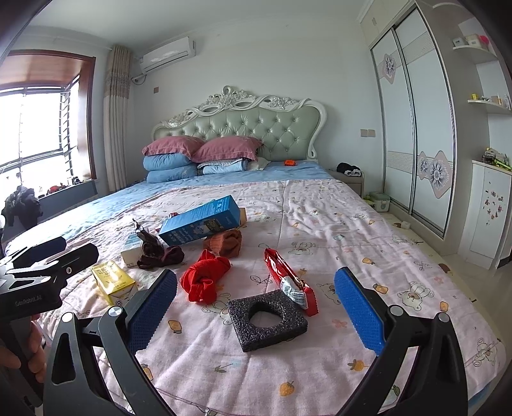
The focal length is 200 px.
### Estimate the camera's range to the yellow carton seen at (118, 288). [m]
0.201 m

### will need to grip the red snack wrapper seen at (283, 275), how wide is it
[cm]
2.4 cm

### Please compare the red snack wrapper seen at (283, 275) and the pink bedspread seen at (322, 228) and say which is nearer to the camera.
the red snack wrapper

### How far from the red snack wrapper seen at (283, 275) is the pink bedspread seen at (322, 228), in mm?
234 mm

